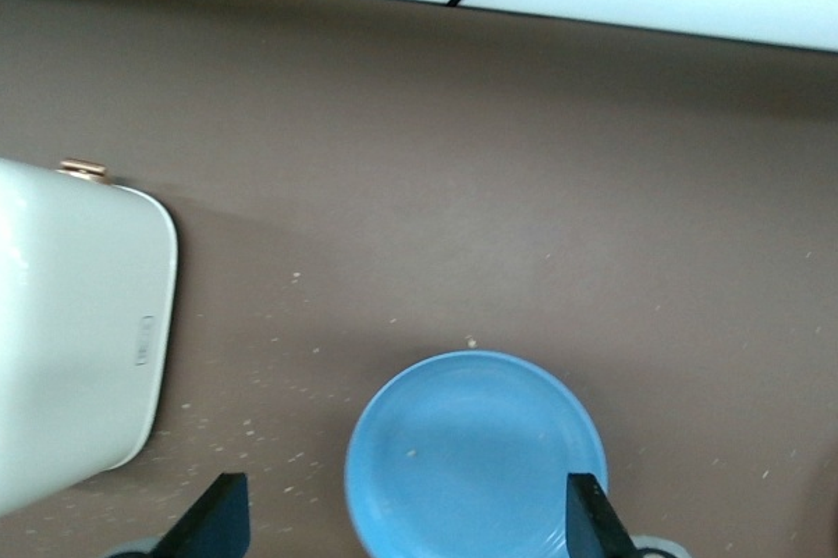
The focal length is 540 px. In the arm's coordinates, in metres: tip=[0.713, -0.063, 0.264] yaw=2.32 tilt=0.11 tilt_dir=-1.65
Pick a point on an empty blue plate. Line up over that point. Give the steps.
Empty blue plate: pixel (473, 476)
Spot straight below the gripper: (454, 357)
Gap right in the picture ~ 0.013 m
Gap up in the picture ~ -0.098 m
Picture right, in the arm's axes = (cos(yaw), sin(yaw)) = (cos(2.32), sin(2.32)) = (-0.681, 0.732)
Picture up, in the arm's axes = (-sin(yaw), cos(yaw)) = (-0.732, -0.681)
Move = gap right * picture right + gap up * picture up = 0.013 * (-0.681, 0.732) + (-0.098) * (-0.732, -0.681) = (0.063, 0.076) m
New position = tip + move = (0.713, -0.063) + (0.063, 0.076) = (0.776, 0.013) m
Distance to move = sqrt(0.063**2 + 0.076**2) = 0.099 m
Lined up already (within 0.02 m)? 0.099 >= 0.02, so no
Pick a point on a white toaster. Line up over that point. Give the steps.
White toaster: pixel (71, 344)
Spot straight below the gripper: (454, 357)
Gap right in the picture ~ -0.235 m
Gap up in the picture ~ 0.025 m
Picture right, in the arm's axes = (cos(yaw), sin(yaw)) = (cos(2.32), sin(2.32)) = (-0.681, 0.732)
Picture up, in the arm's axes = (-sin(yaw), cos(yaw)) = (-0.732, -0.681)
Move = gap right * picture right + gap up * picture up = -0.235 * (-0.681, 0.732) + 0.025 * (-0.732, -0.681) = (0.142, -0.189) m
New position = tip + move = (0.713, -0.063) + (0.142, -0.189) = (0.855, -0.252) m
Distance to move = sqrt(0.142**2 + (-0.189)**2) = 0.236 m
Lined up already (within 0.02 m)? 0.236 >= 0.02, so no
